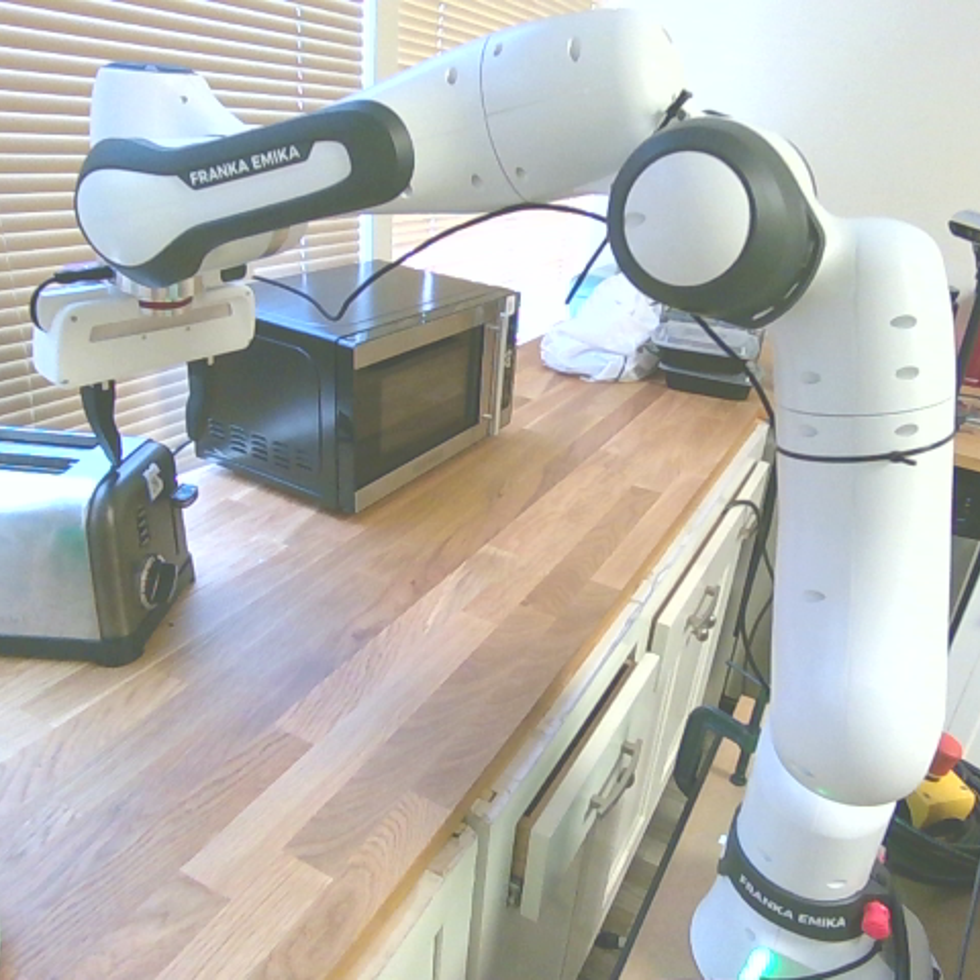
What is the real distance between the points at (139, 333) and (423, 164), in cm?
35.6
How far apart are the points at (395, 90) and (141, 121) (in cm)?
24.4
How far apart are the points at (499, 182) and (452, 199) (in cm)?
3.4
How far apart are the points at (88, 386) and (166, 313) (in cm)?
9.3
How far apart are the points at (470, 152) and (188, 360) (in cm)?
42.9
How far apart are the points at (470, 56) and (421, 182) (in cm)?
8.0
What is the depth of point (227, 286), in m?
0.756
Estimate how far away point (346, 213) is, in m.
0.530
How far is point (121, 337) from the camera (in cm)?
70.0
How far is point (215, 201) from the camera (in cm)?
52.6
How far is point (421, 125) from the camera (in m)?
0.500
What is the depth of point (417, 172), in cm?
51.0
